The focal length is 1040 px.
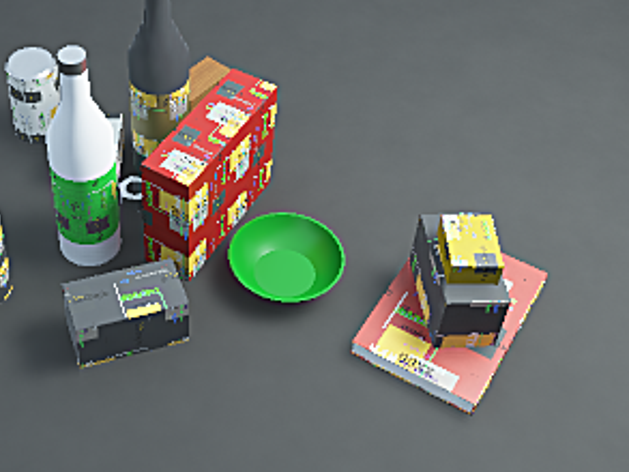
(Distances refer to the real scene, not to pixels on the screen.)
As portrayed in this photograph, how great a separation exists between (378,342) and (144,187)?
317 millimetres

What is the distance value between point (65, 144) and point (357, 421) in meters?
0.44

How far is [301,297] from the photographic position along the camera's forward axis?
4.095 ft

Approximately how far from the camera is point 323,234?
1.29 metres

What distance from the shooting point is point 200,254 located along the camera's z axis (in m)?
1.25

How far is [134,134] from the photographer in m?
1.32

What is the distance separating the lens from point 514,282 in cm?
127.8

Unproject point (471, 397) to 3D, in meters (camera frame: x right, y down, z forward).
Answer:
(0.166, 0.174, 1.164)

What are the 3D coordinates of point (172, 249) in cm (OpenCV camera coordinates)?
(-16.8, 1.6, 122.8)

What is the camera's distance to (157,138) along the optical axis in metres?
1.31

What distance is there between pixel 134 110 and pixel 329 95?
1.087 feet

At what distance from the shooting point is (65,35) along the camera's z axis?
1548 mm

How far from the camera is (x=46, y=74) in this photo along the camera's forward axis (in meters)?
1.31

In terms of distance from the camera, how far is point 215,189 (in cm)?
121.0

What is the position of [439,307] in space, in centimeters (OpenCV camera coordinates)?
(13.3, 7.7, 116.9)
